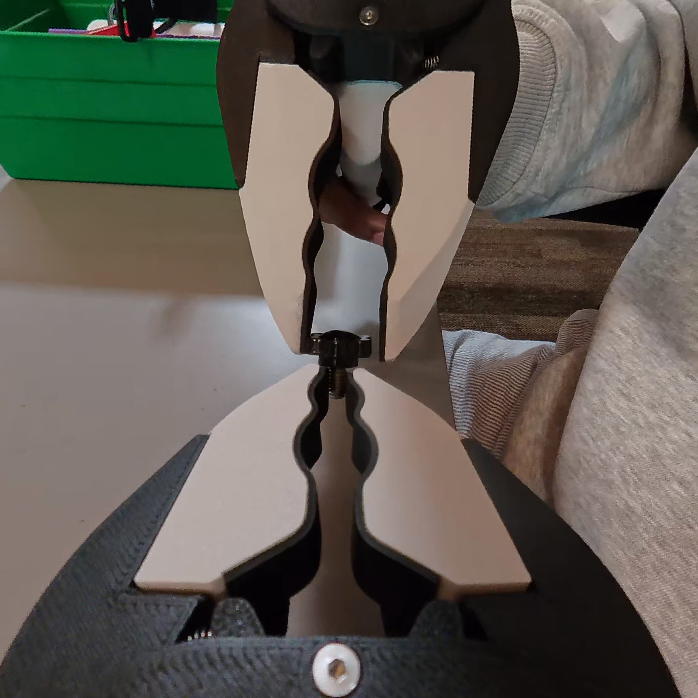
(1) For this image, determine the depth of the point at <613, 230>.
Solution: 66.2 in
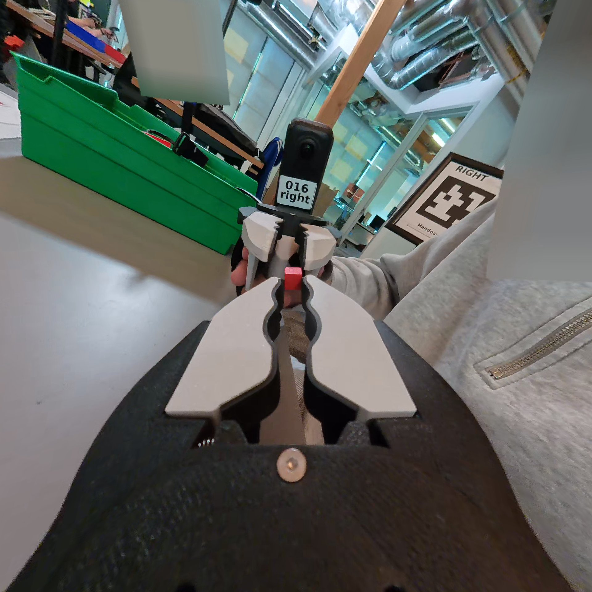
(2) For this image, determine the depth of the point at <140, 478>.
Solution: 2.0 in
